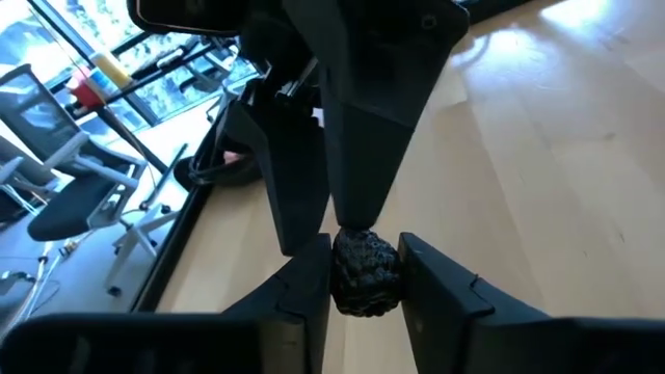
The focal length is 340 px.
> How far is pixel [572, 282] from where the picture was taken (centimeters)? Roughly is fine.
about 21 cm
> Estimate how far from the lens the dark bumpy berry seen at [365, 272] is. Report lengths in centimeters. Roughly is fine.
about 9 cm
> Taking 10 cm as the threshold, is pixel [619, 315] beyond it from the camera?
yes
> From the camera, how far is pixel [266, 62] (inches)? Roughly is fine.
about 6 in
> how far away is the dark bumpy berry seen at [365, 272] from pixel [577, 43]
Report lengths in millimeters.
about 417 mm
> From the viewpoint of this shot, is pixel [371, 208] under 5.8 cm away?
no
